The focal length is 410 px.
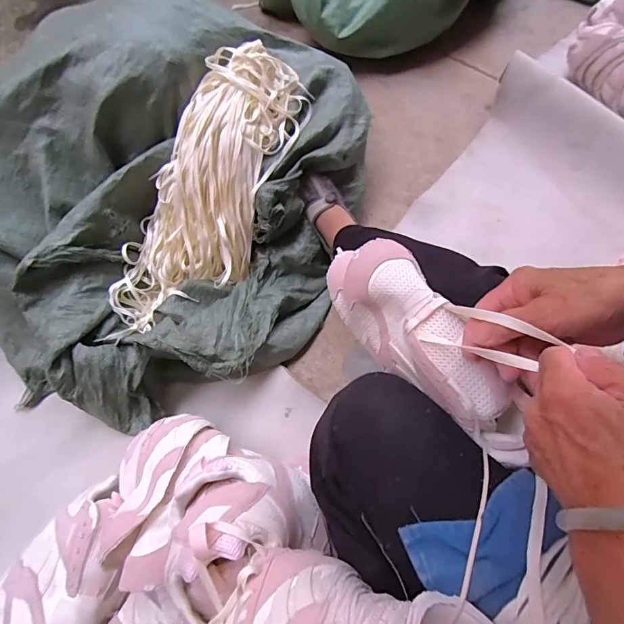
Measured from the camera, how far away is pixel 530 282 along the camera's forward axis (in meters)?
0.31

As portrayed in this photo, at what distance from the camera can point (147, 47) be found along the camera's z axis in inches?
25.57

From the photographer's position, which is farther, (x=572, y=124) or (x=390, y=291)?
(x=572, y=124)

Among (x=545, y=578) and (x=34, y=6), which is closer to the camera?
(x=545, y=578)

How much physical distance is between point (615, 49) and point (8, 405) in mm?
1507

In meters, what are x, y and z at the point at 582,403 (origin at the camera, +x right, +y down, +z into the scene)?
(0.146, 0.049, 0.220)

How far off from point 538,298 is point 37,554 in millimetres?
639

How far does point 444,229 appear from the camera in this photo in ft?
2.87

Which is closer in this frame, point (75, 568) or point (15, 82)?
point (75, 568)

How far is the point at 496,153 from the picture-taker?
0.95 meters

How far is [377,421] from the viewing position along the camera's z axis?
0.35 meters

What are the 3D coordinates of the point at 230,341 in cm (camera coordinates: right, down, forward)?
(-13.4, 4.8, 66.6)

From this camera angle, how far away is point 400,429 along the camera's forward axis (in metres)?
0.34

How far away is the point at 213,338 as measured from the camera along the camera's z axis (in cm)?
65.7

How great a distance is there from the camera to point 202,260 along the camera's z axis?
0.73 metres

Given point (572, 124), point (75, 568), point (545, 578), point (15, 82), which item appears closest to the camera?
point (545, 578)

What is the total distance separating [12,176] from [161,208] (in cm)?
23.4

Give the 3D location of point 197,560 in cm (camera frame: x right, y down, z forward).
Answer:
(-10.2, 22.1, 36.1)

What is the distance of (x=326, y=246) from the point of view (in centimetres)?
77.5

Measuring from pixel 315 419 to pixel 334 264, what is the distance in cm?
34.7

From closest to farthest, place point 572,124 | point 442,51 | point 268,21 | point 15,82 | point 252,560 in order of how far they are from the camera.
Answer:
point 252,560 < point 15,82 < point 572,124 < point 442,51 < point 268,21

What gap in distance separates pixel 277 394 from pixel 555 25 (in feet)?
4.41

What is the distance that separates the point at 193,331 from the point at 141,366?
95mm
